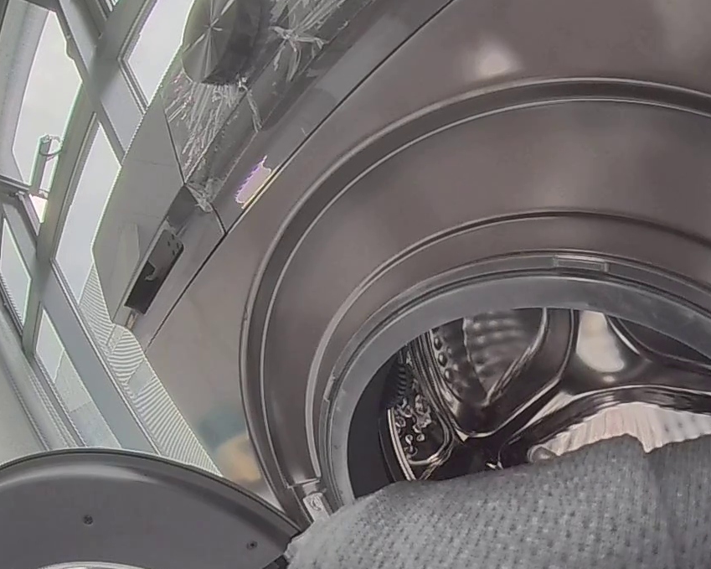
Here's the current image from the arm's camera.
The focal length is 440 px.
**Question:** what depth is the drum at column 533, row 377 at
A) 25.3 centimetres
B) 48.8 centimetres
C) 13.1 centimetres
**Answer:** B) 48.8 centimetres

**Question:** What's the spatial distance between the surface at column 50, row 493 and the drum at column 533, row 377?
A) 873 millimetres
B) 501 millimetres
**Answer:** B) 501 millimetres

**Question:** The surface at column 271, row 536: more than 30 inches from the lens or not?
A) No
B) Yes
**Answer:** A) No

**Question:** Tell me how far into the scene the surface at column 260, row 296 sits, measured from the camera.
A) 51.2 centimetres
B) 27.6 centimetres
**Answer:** B) 27.6 centimetres

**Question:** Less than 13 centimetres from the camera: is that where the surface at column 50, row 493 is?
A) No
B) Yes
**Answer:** A) No

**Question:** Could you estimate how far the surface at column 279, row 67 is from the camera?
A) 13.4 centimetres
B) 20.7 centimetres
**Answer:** B) 20.7 centimetres

